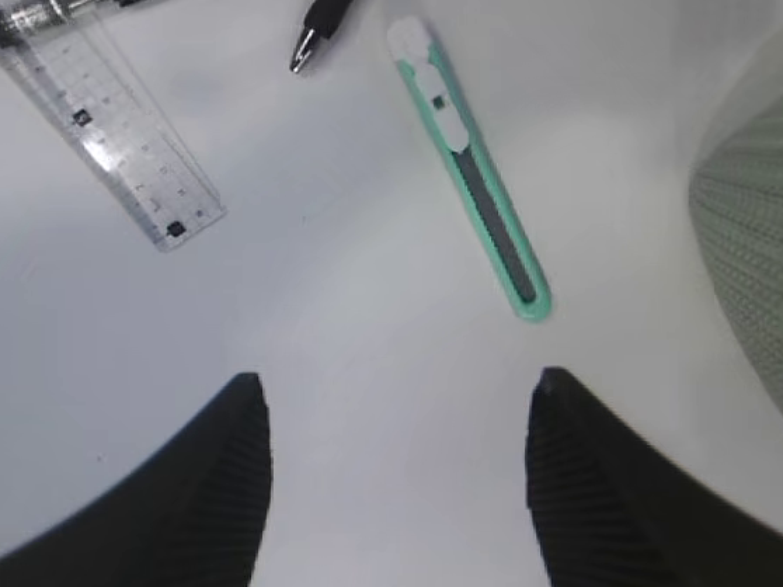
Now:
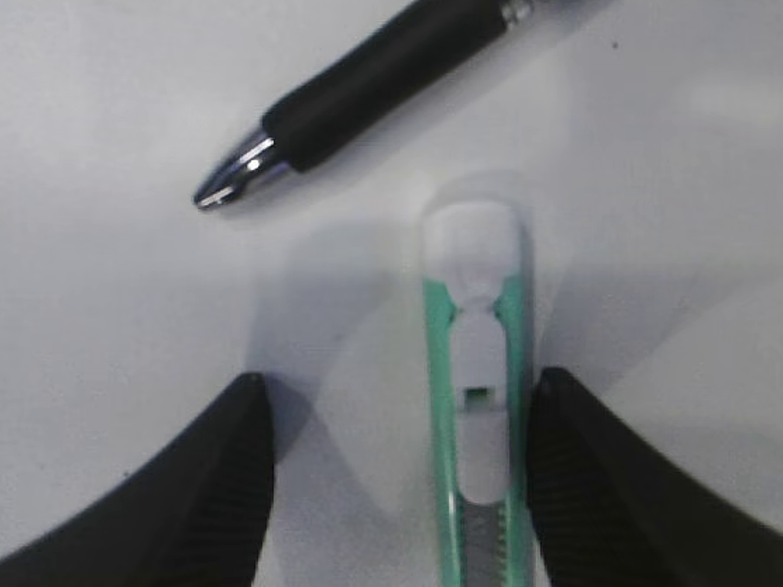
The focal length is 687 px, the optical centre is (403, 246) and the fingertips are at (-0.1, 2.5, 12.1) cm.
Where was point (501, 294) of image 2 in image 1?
[429, 54]
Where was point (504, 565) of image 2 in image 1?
[487, 185]
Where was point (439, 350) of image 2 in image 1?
[414, 89]
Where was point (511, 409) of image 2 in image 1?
[456, 103]
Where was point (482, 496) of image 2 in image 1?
[459, 146]
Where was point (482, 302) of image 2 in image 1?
[422, 60]
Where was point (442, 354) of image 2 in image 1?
[416, 90]
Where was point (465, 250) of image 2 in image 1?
[406, 40]
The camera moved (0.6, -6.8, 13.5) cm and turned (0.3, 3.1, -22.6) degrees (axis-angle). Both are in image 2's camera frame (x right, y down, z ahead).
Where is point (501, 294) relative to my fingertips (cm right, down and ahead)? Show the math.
Match in image 1: (429, 54)
Lens distortion: small
With the camera's turn undone = (429, 54) rotated by (-0.3, -3.1, 22.6) degrees = (463, 76)
Disparity in y = 76 − 294 = -218 px
Pixels from centre = 76 − 246 = -170 px
Depth = (focal length × move down − pixels from centre × move ahead) ÷ disparity = (687 × (-6.8) − (-170) × 13.5) ÷ (-218) = (-4671.6 − (-2295)) ÷ (-218) = -2376.6 ÷ (-218) = 10.9 cm
Right of the camera = (x − centre x) × depth ÷ focal length = (501 − 403) × 10.9 ÷ 687 = 1.6 cm
Down from the camera = (y − centre y) × depth ÷ focal length = (294 − 246) × 10.9 ÷ 687 = 0.8 cm
From the fingertips = (right, down, depth) − fingertips = (1.6, 0.8, 10.9) − (-0.1, 2.5, 12.1) = (1.7, -1.7, -1.2) cm
Between the fingers? no
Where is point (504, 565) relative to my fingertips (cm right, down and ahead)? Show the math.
Match in image 1: (487, 185)
Lens distortion: small
With the camera's turn undone = (487, 185) rotated by (-0.3, -3.1, 22.6) degrees = (467, 218)
Disparity in y = 218 − 565 = -347 px
Pixels from centre = 218 − 246 = -28 px
Depth = (focal length × move down − pixels from centre × move ahead) ÷ disparity = (687 × (-6.8) − (-28) × 13.5) ÷ (-347) = (-4671.6 − (-378)) ÷ (-347) = -4293.6 ÷ (-347) = 12.4 cm
Right of the camera = (x − centre x) × depth ÷ focal length = (504 − 403) × 12.4 ÷ 687 = 1.8 cm
Down from the camera = (y − centre y) × depth ÷ focal length = (565 − 246) × 12.4 ÷ 687 = 5.8 cm
From the fingertips = (right, down, depth) − fingertips = (1.8, 5.8, 12.4) − (-0.1, 2.5, 12.1) = (1.9, 3.3, 0.3) cm
Between the fingers? no
